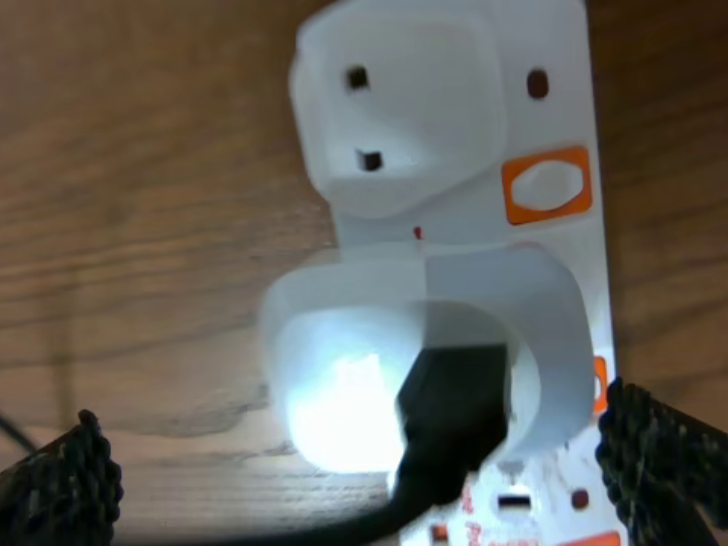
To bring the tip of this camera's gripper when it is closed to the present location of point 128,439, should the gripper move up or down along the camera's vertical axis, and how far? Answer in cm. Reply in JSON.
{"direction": "down", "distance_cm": 3.2}

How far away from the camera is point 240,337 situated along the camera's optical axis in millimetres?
171

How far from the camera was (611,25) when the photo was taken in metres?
0.13

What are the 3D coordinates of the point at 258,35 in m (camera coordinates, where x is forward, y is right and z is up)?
(0.144, -0.031, 0.070)

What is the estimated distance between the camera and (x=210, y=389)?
0.18m

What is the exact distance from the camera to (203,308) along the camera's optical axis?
17.1 cm

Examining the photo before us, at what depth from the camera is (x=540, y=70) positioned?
11.0cm

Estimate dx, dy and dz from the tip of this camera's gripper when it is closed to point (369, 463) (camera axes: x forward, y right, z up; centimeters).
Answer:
(1.3, 0.6, -0.7)

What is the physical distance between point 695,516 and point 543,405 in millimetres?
32

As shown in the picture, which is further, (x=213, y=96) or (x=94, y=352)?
(x=94, y=352)

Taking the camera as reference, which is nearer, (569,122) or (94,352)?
(569,122)

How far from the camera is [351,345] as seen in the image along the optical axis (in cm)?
9.8

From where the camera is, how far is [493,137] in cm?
11.2

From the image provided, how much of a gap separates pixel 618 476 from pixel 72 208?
0.18 m

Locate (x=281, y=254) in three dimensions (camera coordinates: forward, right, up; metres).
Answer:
(0.160, -0.027, 0.006)

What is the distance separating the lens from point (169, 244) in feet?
0.55

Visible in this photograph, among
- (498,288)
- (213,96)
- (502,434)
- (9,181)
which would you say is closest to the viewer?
(502,434)

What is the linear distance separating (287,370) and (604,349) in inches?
3.29

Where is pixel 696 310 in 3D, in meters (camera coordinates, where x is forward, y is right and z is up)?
(0.143, 0.094, -0.010)

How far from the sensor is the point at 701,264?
0.458 feet

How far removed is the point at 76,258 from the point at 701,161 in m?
0.20

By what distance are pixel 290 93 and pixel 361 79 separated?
1.48 inches

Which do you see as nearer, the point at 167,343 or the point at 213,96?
the point at 213,96

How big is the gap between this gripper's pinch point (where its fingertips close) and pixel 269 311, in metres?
0.03

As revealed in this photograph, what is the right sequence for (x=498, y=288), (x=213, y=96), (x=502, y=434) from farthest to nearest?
(x=213, y=96) → (x=498, y=288) → (x=502, y=434)

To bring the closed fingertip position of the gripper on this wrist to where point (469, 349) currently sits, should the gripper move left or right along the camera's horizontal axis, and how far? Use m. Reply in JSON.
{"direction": "right", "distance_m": 0.024}

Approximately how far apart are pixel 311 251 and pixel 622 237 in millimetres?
91
